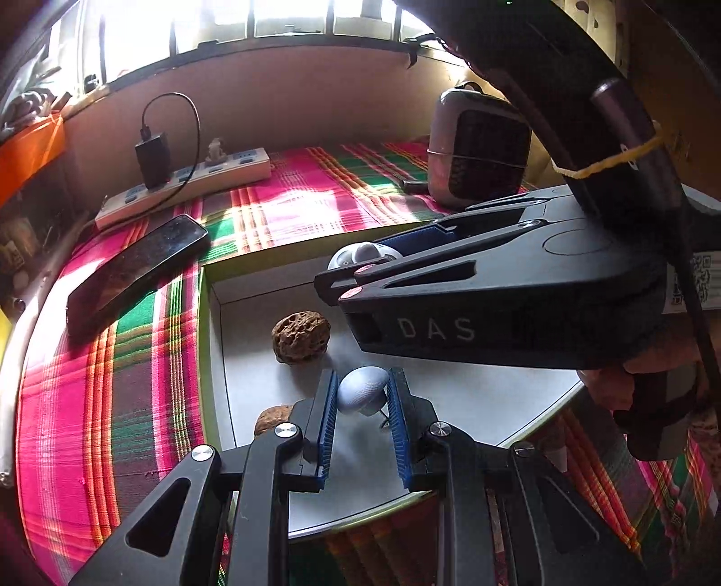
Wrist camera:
Edge to edge, the walnut near [301, 336] spans 2.9 centimeters.
Relative to the camera, the walnut near [301, 336] sits at a depth of 12.6 centimeters.
